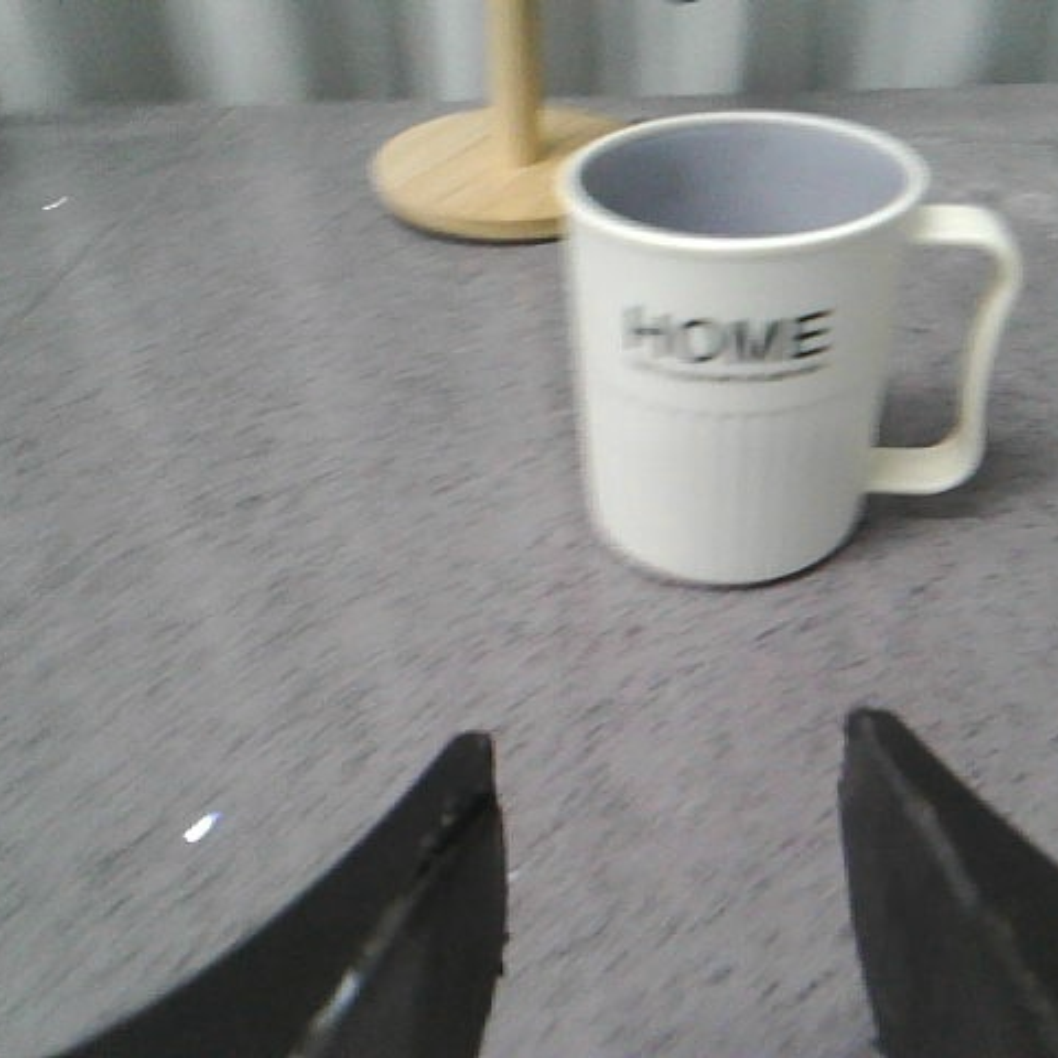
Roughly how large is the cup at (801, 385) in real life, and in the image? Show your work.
Actual span ≈ 11.8 cm
Endpoints: (782, 112), (814, 563)
Span in pixels = √((814 − 782)² + (563 − 112)²) = 452 px
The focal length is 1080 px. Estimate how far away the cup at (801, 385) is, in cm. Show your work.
Distance = focal length × actual span ÷ span in pixels = 1080 × 11.8 ÷ 452 = 28.2 cm
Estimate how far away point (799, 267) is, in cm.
23.0
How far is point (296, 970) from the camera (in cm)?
7.2
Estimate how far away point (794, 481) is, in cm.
26.8
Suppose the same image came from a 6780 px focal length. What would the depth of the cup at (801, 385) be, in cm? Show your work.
Distance = focal length × actual span ÷ span in pixels = 6780 × 11.8 ÷ 452 = 177.0 cm
